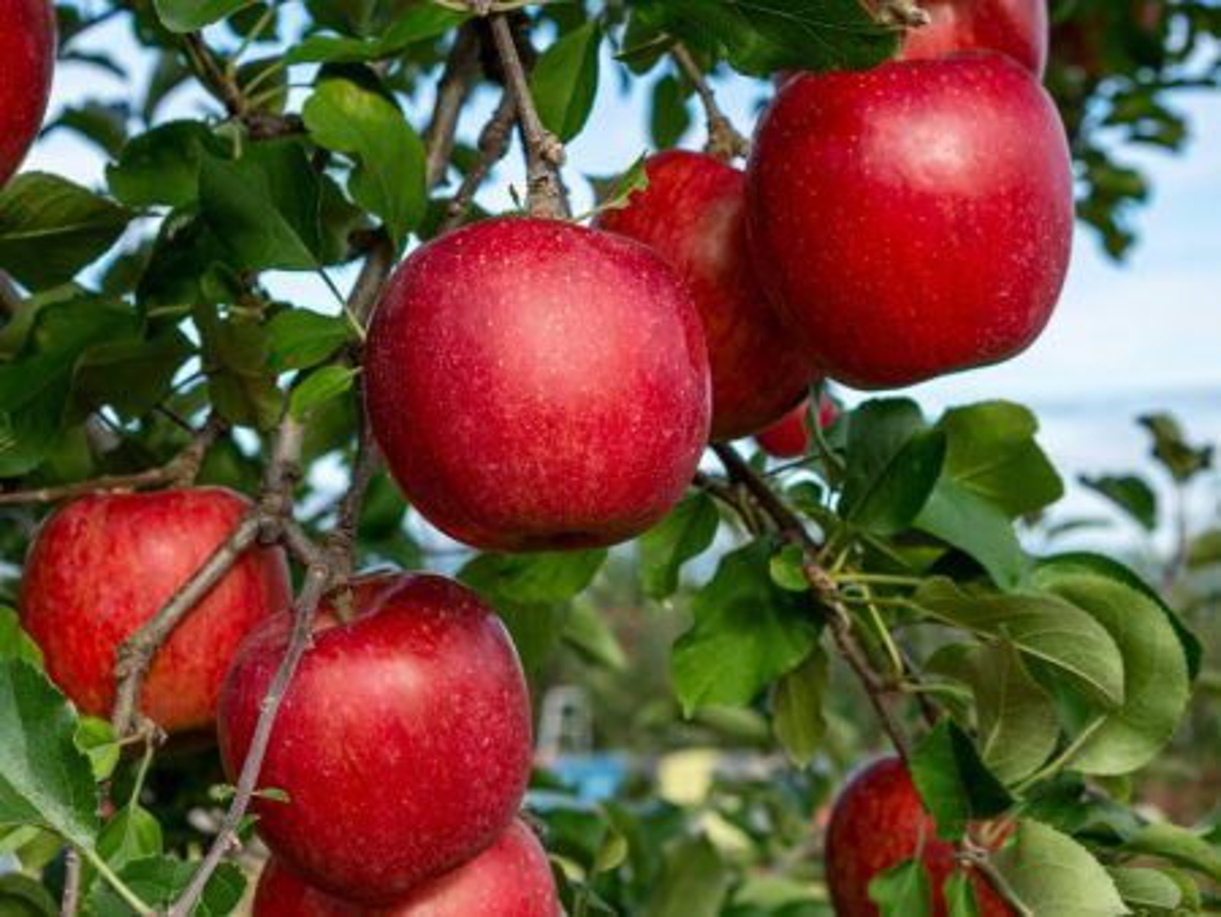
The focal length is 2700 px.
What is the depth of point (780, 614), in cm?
75.7
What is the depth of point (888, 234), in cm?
67.3
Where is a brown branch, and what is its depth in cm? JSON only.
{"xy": [820, 592], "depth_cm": 74.4}
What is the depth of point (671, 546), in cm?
81.3
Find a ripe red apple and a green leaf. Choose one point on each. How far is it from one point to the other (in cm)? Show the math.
Ripe red apple: at (538, 386), depth: about 60.6 cm
Green leaf: at (1140, 671), depth: about 73.9 cm
Gap across the image: about 17.8 cm
Depth gap = 73.9 - 60.6 = 13.3 cm
Total distance = sqrt(gap across the image^2 + depth gap^2) = sqrt(17.8^2 + 13.3^2) = 22.2 cm
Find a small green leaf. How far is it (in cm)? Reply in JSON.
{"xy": [742, 633], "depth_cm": 75.5}
